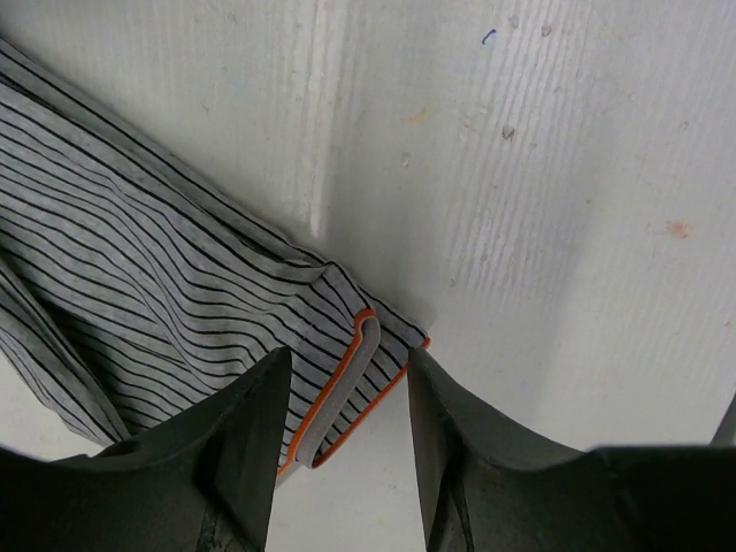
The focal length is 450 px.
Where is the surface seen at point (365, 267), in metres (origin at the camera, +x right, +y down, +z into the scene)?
(-0.004, -0.005, 0.173)

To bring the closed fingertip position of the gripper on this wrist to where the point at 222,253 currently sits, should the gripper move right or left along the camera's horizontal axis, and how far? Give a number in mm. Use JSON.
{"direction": "left", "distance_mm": 47}

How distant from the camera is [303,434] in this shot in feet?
0.566

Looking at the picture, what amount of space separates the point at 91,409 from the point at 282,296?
93 mm

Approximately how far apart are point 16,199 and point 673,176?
0.235 metres

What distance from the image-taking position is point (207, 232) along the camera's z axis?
0.526ft

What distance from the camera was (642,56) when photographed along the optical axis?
14.2 centimetres

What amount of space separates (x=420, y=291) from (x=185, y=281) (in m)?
0.089

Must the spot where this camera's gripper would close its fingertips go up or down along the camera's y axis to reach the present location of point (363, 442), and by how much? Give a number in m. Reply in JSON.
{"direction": "down", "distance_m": 0.050}

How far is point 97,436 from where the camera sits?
0.184m

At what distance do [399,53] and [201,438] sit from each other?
12.9 cm

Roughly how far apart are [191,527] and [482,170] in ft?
0.447

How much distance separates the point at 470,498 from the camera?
0.060 metres

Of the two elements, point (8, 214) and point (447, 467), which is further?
point (8, 214)

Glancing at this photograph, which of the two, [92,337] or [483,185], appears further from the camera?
[92,337]

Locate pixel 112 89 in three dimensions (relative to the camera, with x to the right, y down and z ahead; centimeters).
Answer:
(-9.2, -6.7, 15.5)

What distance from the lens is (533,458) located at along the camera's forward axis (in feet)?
0.127

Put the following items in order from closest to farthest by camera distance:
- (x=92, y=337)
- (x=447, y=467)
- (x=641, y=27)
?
(x=447, y=467) → (x=641, y=27) → (x=92, y=337)

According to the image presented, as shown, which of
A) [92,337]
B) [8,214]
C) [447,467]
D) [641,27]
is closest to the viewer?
[447,467]

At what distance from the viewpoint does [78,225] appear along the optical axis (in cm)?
16.5

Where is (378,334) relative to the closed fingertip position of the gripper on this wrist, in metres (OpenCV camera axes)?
(0.009, -0.005, 0.015)

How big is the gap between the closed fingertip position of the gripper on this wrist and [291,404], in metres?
0.043

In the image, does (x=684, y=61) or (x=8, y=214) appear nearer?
(x=684, y=61)

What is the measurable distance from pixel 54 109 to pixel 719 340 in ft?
0.856

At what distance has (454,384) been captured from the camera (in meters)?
0.108

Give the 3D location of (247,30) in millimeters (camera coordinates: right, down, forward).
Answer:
(-42, -82, 146)

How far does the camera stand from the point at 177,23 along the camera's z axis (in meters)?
0.146
